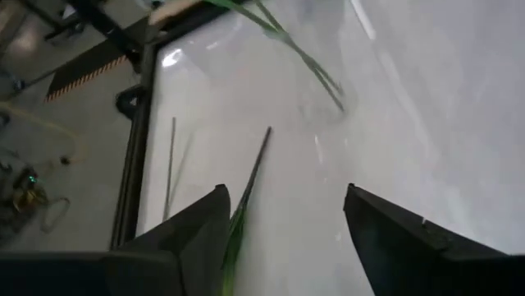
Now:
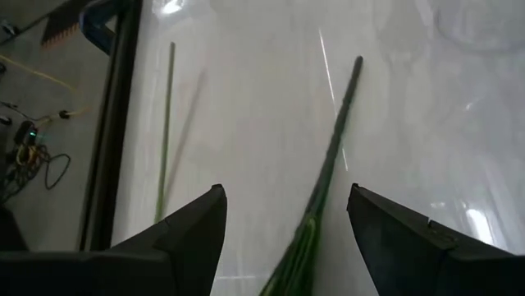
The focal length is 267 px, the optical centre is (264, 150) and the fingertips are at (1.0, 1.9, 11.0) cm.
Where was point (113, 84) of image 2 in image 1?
[138, 141]
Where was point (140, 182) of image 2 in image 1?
[152, 209]
